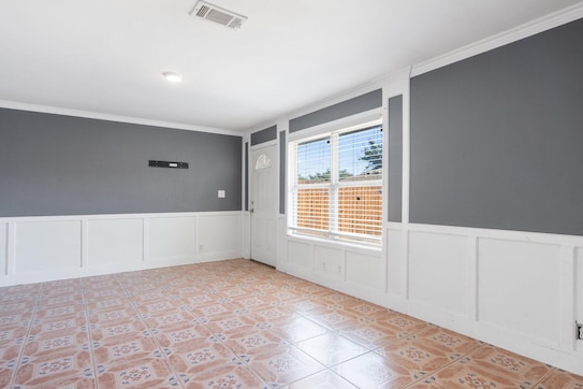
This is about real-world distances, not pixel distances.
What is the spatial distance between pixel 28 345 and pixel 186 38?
2.93 meters

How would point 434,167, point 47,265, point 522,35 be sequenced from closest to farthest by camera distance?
point 522,35
point 434,167
point 47,265

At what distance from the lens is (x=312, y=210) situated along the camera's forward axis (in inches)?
194

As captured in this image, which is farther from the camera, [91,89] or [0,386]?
[91,89]

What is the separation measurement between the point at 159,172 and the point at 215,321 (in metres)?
3.41

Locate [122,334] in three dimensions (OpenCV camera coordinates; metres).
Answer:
(-1.54, 1.28, 2.90)

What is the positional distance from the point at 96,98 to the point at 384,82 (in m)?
3.82

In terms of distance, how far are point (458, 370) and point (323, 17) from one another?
9.18 ft

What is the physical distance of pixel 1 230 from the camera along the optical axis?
177 inches

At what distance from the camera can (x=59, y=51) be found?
301cm

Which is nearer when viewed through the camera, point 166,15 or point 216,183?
point 166,15

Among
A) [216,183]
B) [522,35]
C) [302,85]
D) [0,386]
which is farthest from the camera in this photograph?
[216,183]

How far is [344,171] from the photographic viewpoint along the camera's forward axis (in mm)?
4366

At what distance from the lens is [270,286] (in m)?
4.50

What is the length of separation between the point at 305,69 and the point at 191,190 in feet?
11.6

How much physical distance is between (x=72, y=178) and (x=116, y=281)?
1753mm

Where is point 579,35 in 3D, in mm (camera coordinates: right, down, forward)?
(2063, -1134, 2359)

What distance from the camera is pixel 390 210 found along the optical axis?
3.62 metres

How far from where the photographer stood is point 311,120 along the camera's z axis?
481 cm

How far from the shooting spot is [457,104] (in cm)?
305

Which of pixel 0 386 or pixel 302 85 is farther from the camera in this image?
pixel 302 85

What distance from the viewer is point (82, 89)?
4.09m

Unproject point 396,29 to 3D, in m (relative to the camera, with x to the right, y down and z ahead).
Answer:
(0.85, -1.33, 2.65)
